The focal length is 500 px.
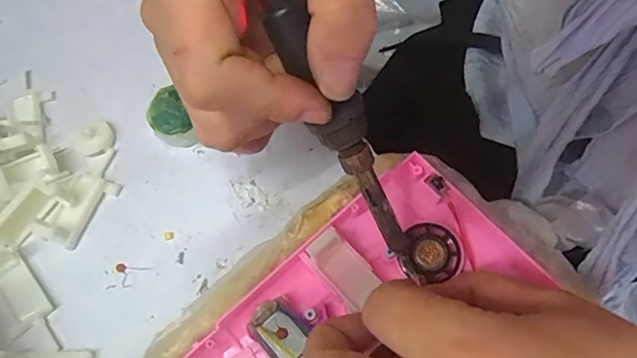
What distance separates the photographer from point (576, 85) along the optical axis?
21.7 cm

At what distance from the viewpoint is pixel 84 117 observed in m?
0.29

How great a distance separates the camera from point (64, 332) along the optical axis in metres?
0.25

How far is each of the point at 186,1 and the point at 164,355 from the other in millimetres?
143

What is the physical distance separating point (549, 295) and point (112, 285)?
206 mm

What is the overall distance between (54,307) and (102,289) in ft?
0.08

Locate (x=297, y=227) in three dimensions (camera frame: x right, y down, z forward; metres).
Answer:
(-0.009, 0.022, 0.227)

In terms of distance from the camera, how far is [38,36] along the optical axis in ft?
1.04

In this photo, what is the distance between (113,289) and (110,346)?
0.092 ft

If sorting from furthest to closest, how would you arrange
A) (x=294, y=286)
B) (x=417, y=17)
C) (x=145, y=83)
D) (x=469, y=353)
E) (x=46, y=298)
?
1. (x=417, y=17)
2. (x=145, y=83)
3. (x=46, y=298)
4. (x=294, y=286)
5. (x=469, y=353)

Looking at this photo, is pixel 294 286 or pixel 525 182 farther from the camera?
pixel 525 182

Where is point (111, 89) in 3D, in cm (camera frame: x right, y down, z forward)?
(-12.7, -5.5, 30.5)

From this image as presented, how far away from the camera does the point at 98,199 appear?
27.4 cm

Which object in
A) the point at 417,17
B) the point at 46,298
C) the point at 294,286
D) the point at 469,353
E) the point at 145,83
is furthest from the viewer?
the point at 417,17

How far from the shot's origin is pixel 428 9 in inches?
30.56

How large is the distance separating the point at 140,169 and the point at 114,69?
0.240 ft

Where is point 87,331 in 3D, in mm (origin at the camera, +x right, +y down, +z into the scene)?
(-115, 76, 250)

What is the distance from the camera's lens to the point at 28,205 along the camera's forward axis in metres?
0.26

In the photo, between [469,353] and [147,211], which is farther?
[147,211]

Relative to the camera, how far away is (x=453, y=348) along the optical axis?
0.14 meters

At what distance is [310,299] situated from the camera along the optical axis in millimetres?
225

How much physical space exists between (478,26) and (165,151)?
242 mm

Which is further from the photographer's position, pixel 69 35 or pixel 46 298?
pixel 69 35
